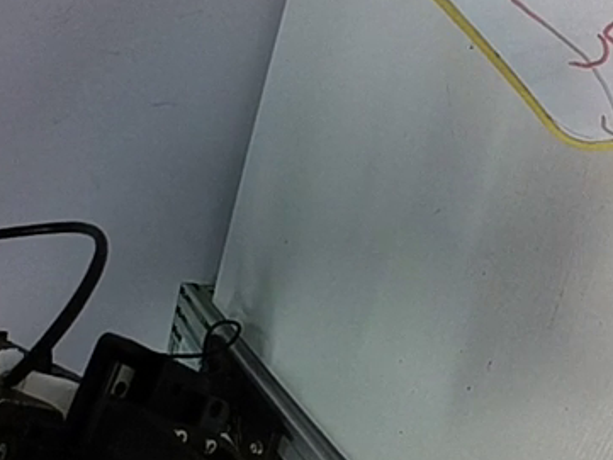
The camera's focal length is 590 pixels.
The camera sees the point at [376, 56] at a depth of 49 cm.
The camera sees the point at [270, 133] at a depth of 65 cm.
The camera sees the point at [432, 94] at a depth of 42 cm.
